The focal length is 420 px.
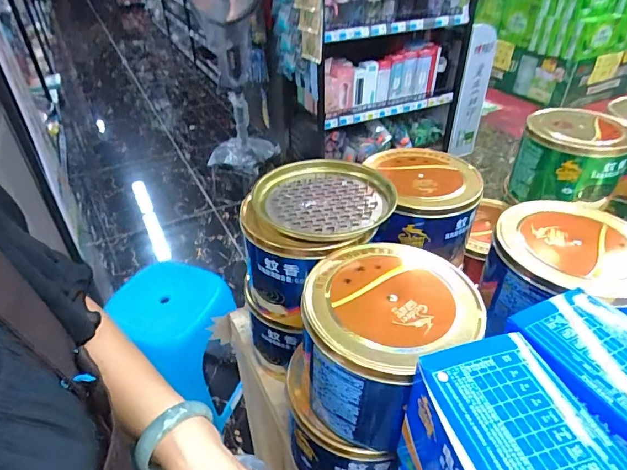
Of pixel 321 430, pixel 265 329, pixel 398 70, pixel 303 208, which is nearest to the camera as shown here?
pixel 321 430

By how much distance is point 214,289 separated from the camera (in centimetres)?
121.5

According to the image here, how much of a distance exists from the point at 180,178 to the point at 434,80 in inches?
61.07

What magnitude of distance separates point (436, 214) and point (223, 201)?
1.965 metres

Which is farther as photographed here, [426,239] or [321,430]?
[426,239]

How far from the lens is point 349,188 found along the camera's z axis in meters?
0.452

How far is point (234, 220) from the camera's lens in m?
2.215

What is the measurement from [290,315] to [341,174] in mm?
164

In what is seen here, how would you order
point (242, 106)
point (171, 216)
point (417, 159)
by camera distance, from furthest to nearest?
1. point (242, 106)
2. point (171, 216)
3. point (417, 159)

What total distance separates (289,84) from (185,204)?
93.8 centimetres

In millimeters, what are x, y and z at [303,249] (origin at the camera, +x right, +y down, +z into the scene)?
(-10, 13, 383)

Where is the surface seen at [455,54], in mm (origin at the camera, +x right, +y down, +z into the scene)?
(642, -816, 1936)

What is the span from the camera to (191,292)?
3.939ft

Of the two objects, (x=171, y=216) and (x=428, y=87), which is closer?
(x=428, y=87)

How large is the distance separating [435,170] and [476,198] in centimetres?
6.7

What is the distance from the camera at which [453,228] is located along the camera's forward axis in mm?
450

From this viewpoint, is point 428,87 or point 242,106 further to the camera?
point 242,106

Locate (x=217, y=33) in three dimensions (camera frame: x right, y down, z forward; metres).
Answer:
(-0.563, -1.173, 2.465)

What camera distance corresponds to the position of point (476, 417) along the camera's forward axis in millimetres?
230

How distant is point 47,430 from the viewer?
0.557 ft

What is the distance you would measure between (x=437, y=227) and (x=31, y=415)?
0.376 meters

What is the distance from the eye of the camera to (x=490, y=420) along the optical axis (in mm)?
228

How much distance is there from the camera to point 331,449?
35.3 cm
